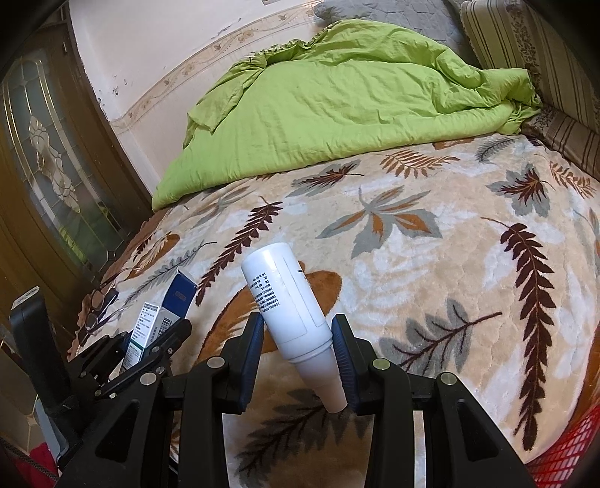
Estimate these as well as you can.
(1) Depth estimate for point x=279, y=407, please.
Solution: 0.150 meters
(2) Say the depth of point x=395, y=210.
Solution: 0.282 meters
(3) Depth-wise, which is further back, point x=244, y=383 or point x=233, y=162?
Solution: Point x=233, y=162
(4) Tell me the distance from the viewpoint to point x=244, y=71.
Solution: 0.558 meters
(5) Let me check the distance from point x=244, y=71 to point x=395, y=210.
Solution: 0.689 meters
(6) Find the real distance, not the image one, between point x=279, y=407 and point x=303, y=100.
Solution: 0.659 meters
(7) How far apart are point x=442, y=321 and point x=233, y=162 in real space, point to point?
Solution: 0.590 meters
